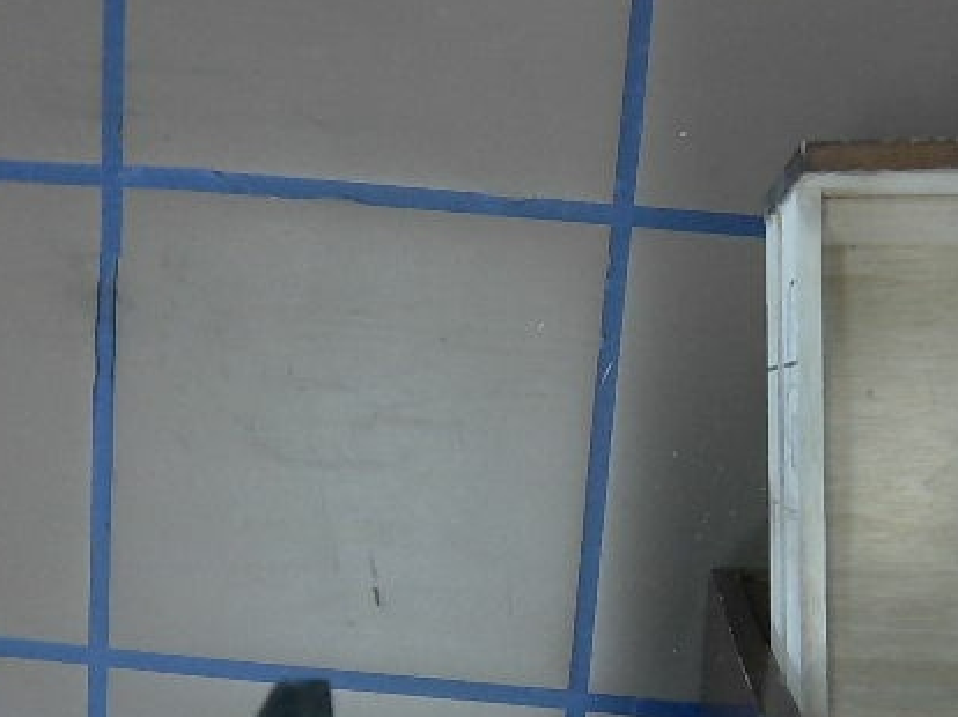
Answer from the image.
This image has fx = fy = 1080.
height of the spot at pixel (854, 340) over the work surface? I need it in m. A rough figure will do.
Its height is 0.11 m.

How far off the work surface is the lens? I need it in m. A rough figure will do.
The camera is at 0.51 m.

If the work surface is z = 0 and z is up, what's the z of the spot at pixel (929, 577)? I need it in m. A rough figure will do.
It's 0.12 m up.

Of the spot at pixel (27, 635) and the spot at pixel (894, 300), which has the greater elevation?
The spot at pixel (894, 300) is higher.

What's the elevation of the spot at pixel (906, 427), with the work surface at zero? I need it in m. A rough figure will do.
It's 0.12 m up.

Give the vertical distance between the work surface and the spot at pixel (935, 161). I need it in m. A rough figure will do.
Its height is 0.17 m.

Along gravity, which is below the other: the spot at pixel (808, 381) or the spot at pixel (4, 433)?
The spot at pixel (4, 433) is lower.

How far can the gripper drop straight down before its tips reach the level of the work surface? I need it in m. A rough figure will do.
The tips are 0.36 m up.

